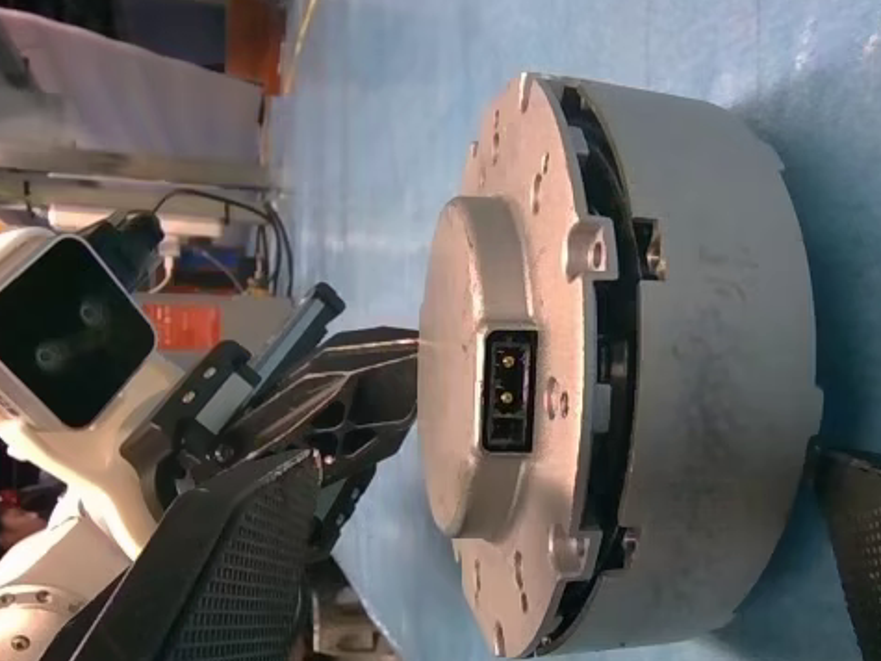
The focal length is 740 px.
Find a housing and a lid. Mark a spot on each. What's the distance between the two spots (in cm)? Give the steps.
Housing: pixel (713, 355), depth ≈ 9.1 cm
Lid: pixel (494, 390), depth ≈ 9.4 cm
Offset across the image ≈ 2.7 cm
Depth offset = 9.4 - 9.1 = 0.3 cm
Distance = √(offset across the image² + depth offset²) = √(2.7² + 0.3²) = 2.7 cm
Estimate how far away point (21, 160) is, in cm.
86.4
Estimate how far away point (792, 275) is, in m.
0.094
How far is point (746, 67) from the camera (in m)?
0.126
